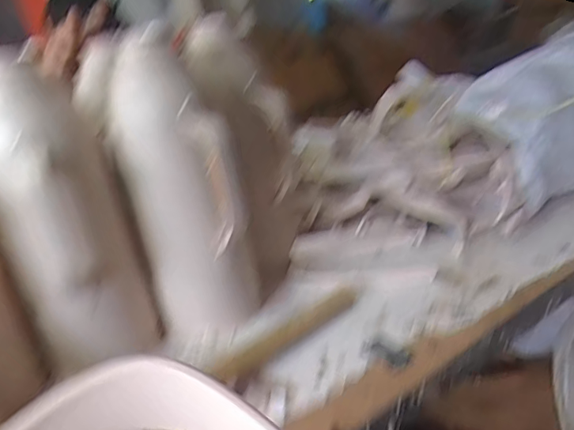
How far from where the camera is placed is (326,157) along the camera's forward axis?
0.86 metres

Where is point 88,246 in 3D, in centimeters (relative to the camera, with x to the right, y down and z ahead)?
(-20.8, 3.3, 52.9)

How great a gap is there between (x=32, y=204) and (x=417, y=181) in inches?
22.93

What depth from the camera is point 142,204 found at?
582mm

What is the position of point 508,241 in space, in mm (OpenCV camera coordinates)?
(331, 40, 753)

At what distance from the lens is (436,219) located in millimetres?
798

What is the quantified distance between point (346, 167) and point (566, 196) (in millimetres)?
370

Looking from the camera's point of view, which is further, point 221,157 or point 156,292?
point 156,292

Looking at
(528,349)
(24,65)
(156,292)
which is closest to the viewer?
(24,65)

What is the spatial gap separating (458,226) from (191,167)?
1.435ft

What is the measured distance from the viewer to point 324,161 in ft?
2.83

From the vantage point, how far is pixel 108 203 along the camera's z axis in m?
0.57

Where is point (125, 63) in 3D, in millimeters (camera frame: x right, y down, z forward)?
(-179, -168, 560)

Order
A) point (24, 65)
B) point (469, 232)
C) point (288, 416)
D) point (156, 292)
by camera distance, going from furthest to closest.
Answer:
point (469, 232) → point (156, 292) → point (24, 65) → point (288, 416)

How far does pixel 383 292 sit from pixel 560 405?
23.1 cm

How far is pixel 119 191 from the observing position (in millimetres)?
575

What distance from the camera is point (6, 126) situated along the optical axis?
19.50 inches

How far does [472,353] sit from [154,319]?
37.7 cm

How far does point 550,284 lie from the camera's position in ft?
2.06

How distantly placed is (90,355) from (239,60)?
41.6 centimetres

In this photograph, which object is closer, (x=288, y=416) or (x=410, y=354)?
(x=288, y=416)

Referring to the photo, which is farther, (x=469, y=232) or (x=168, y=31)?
(x=469, y=232)

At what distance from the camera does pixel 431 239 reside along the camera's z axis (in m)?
0.80
